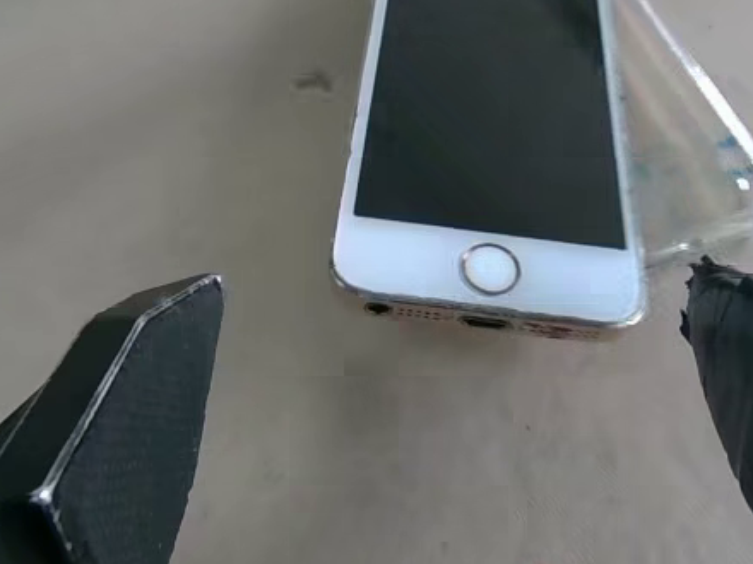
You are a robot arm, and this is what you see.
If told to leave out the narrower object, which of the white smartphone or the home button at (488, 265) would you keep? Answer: the white smartphone
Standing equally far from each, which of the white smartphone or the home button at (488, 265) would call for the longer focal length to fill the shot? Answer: the home button
